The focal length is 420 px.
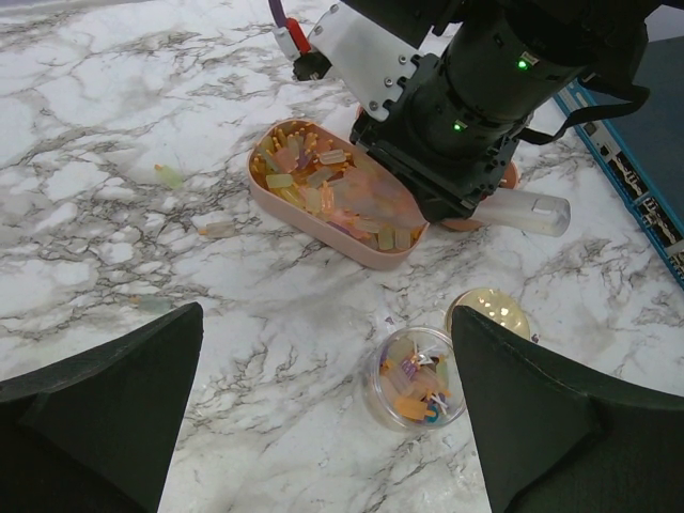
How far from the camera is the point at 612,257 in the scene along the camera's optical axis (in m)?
0.48

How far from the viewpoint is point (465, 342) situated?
5.21 inches

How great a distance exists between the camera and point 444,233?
18.19 inches

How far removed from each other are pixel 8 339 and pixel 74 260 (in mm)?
84

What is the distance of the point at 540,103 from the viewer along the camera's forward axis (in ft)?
0.66

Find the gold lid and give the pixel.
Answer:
[486, 310]

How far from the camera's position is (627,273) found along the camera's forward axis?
47.7 cm

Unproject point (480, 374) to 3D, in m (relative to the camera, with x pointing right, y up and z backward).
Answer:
(0.038, -0.032, -0.118)

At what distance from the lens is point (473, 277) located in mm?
446

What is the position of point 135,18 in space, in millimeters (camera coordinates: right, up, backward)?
(-266, 307, -523)

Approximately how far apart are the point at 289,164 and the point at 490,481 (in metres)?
0.37

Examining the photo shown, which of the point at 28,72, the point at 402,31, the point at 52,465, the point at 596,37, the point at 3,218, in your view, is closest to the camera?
the point at 52,465

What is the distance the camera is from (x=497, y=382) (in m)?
0.10

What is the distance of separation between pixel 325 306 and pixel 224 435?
5.67 inches

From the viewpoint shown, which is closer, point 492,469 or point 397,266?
point 492,469

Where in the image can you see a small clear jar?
[420, 376]

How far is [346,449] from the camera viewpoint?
360 mm

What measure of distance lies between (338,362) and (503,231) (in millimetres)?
242

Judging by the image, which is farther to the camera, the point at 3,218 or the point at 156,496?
the point at 3,218
